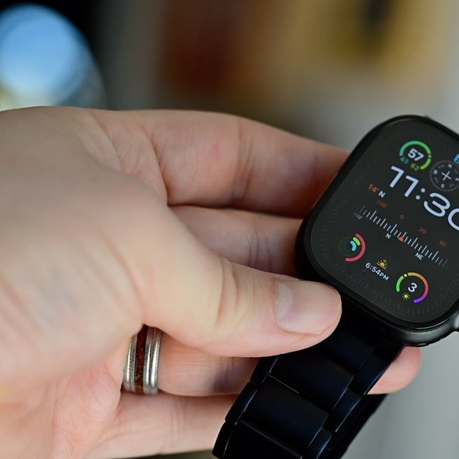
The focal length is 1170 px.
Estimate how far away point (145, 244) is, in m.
0.25
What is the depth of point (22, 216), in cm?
24.1
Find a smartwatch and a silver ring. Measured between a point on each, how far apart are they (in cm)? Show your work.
Smartwatch: at (388, 288), depth ≈ 28.5 cm
Silver ring: at (143, 362), depth ≈ 29.2 cm
Difference across the image ≈ 6.3 cm
Depth difference = 29.2 - 28.5 = 0.7 cm
Total distance = √(difference across the image² + depth difference²) = √(6.3² + 0.7²) = 6.3 cm
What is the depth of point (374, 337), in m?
0.29
